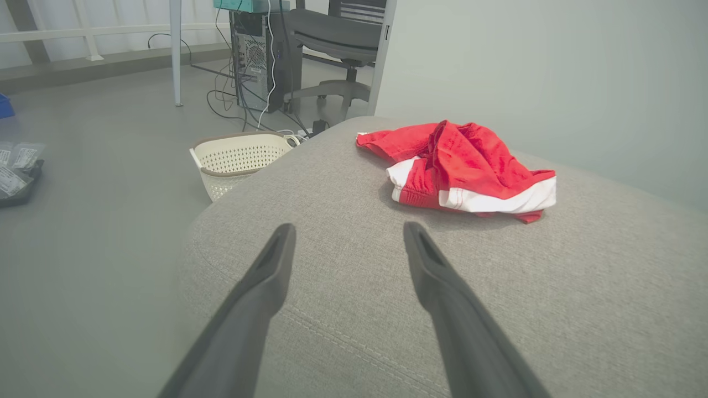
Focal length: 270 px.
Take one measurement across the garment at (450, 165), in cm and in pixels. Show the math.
Actual size ~ 20.5 cm
Edges: (375, 154), (555, 181)
Apparent size = sqrt((555 - 375)**2 + (181 - 154)**2) = 182 px
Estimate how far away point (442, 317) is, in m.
0.07
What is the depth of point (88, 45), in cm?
113.7
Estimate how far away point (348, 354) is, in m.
0.19
